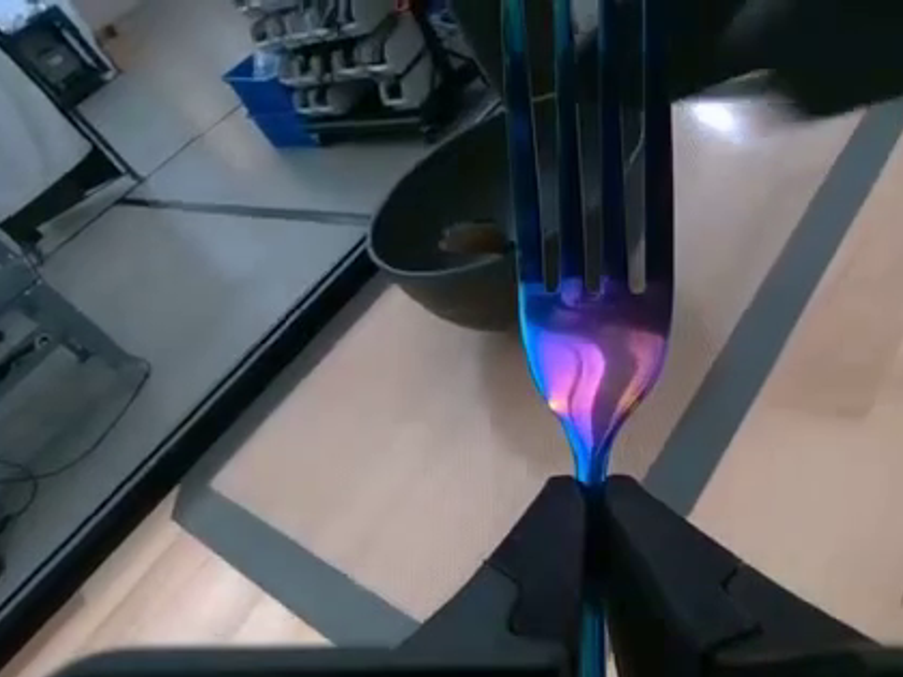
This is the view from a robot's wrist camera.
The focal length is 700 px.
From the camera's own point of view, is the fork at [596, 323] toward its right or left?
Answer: Right.
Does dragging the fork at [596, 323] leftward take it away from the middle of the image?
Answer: No.
